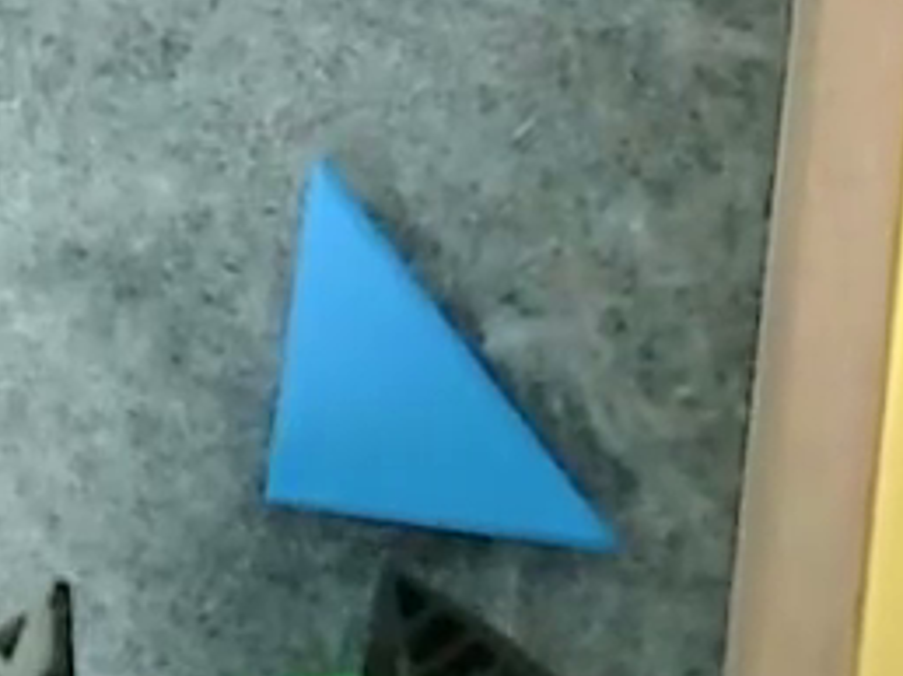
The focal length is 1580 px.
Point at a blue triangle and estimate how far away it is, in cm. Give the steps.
Location: (397, 432)
Opposite edges: (274, 502), (471, 350)
Apparent size = √((471 - 274)² + (502 - 350)²) = 249 px
Actual size ≈ 2.5 cm
Distance = focal length · actual size / apparent size = 1580 · 2.5 / 249 = 15.9 cm
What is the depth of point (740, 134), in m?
0.166
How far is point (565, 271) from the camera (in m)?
0.165
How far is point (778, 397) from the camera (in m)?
0.155
